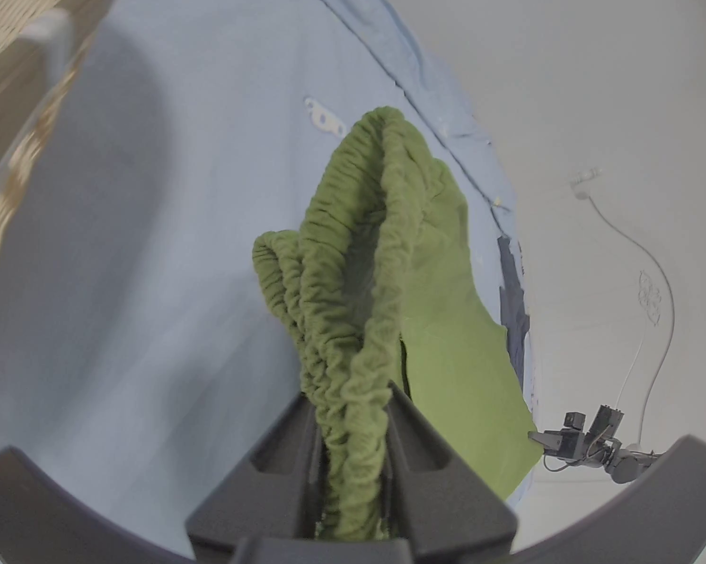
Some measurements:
### Estimate depth: the spot at pixel (x=497, y=186). (Unit: cm)
65.8

### The spot at pixel (x=552, y=291) and the spot at pixel (x=484, y=259): which of them is farther from the lens?
spot at pixel (x=552, y=291)

### Could you estimate how far the spot at pixel (x=539, y=308) is from the camera? (Unit: cm)
93.5

